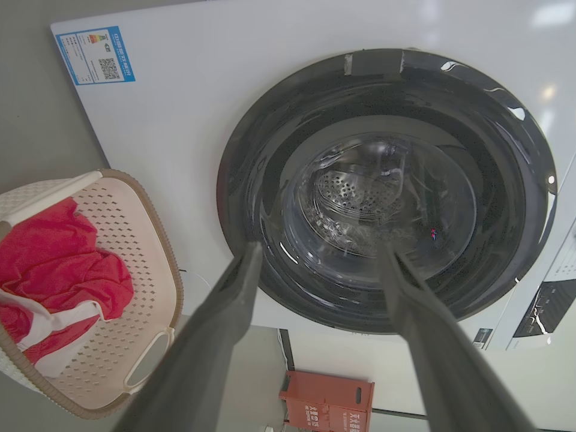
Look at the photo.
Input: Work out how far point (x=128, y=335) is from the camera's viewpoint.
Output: Approximately 543 millimeters.
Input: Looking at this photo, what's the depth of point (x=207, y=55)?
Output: 454 millimeters.
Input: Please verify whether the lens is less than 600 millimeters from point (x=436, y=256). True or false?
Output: true
